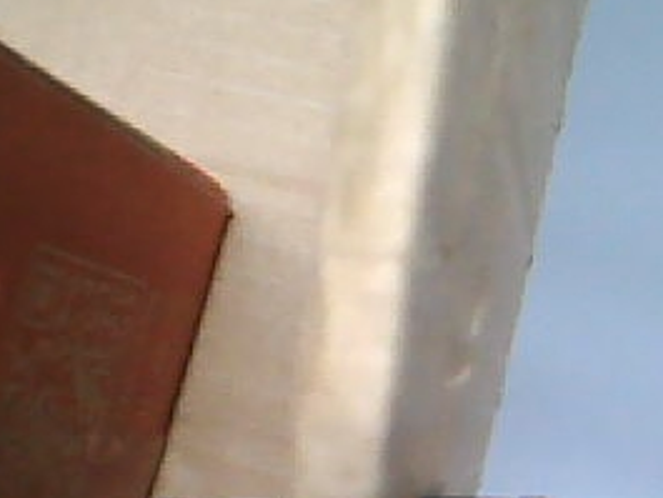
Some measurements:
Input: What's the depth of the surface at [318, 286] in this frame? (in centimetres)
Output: 9.6 cm
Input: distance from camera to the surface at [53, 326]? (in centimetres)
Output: 22.6 cm
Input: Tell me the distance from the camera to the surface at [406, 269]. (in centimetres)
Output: 9.4 cm
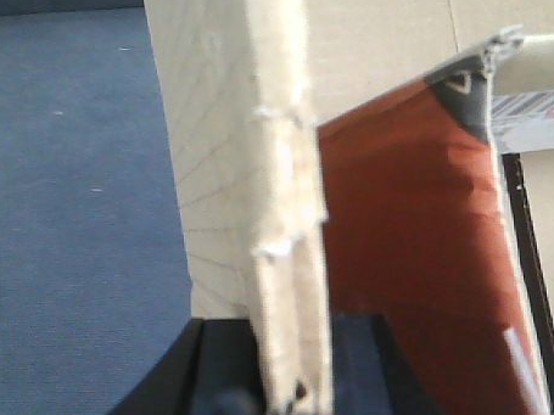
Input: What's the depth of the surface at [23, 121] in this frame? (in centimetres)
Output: 63.3 cm
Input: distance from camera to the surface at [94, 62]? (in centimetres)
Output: 68.0 cm
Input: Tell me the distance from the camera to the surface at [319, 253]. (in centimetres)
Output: 7.9 cm
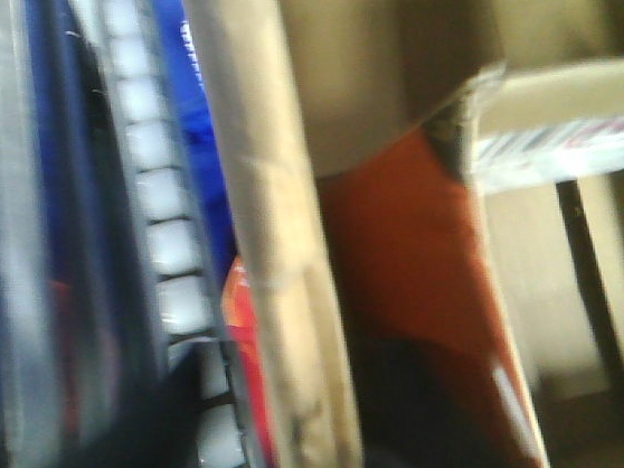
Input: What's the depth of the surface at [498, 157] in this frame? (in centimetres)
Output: 16.5 cm
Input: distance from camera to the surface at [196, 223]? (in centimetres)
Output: 30.4 cm
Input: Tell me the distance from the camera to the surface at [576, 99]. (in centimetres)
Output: 13.1 cm
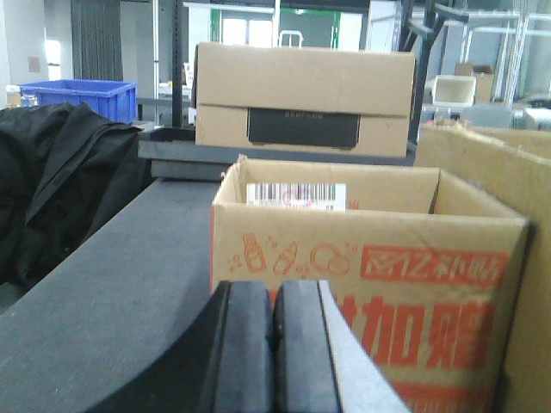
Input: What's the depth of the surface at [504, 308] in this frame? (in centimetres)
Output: 26.2 cm
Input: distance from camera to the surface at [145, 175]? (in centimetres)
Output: 101.1 cm
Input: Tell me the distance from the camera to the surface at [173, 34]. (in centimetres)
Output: 146.5 cm
